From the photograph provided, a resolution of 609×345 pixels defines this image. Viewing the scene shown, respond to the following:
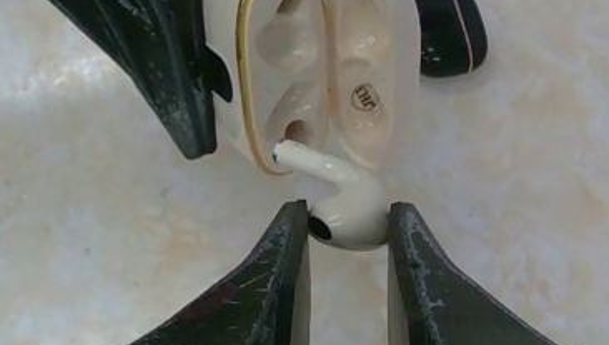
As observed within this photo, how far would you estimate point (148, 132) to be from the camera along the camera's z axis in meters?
0.38

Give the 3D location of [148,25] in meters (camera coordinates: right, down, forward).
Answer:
(-0.035, -0.034, 0.167)

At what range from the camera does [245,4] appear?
148mm

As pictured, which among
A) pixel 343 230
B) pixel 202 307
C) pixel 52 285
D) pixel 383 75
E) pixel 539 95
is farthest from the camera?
pixel 539 95

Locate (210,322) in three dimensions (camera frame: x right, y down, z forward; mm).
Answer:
(-11, 18, 88)

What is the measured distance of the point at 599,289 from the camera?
37.1 centimetres

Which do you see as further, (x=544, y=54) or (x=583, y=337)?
(x=544, y=54)

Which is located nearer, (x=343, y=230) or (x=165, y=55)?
(x=343, y=230)

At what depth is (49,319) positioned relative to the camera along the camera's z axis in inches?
13.88

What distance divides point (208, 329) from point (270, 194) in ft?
0.94

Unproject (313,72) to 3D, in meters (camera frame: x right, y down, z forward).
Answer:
(0.002, -0.023, 0.164)

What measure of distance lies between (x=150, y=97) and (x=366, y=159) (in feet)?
0.19

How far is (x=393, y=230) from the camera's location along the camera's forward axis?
125 mm

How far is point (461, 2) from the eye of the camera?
1.262ft

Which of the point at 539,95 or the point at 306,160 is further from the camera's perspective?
the point at 539,95

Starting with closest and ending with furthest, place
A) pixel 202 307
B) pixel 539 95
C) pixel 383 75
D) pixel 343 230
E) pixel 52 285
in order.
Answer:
pixel 202 307 → pixel 343 230 → pixel 383 75 → pixel 52 285 → pixel 539 95

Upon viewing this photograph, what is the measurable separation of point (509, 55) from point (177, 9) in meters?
0.29

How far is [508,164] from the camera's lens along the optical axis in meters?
0.39

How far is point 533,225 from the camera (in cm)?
37.7

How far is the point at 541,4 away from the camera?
41.4 cm

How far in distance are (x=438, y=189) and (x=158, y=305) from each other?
0.15 meters

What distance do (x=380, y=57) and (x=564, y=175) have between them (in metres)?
0.26

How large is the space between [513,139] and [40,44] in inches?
10.17
